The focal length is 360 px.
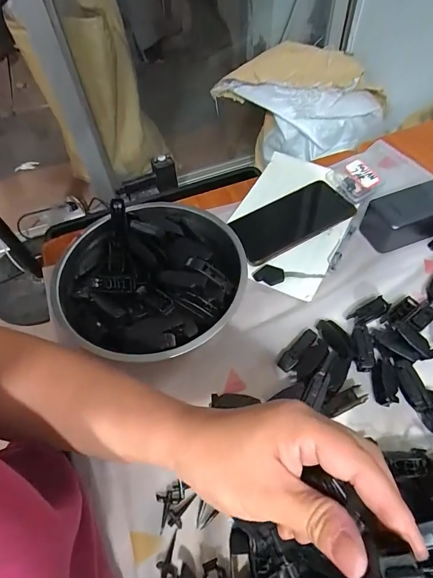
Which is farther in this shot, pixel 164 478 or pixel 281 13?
pixel 281 13

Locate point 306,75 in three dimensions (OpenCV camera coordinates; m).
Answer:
(0.246, -0.580, 0.967)

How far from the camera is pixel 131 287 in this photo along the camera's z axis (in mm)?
362

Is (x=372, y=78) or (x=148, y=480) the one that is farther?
(x=372, y=78)

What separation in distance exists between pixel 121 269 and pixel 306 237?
23.4cm

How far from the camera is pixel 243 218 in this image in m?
0.478

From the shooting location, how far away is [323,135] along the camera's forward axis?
100.9 centimetres

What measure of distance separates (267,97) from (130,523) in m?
1.022

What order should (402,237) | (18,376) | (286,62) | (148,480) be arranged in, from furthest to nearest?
(286,62)
(402,237)
(148,480)
(18,376)

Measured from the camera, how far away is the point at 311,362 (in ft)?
1.189

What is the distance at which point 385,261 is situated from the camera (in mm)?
434

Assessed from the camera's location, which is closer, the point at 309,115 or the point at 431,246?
the point at 431,246

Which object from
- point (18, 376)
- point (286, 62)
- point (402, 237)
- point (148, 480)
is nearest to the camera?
point (18, 376)

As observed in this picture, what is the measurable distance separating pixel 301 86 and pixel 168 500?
3.405ft

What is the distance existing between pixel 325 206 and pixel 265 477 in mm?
381

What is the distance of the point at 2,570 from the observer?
143 millimetres

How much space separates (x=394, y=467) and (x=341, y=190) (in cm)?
34.9

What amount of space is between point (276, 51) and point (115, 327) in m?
0.942

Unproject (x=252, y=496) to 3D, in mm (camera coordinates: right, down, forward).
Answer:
(18, 100, 172)

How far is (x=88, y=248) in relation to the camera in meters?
0.406

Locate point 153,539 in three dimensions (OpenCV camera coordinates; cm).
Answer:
(-5.1, 20.1, 28.6)

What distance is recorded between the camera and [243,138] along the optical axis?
1.354 m

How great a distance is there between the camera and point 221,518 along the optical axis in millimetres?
301
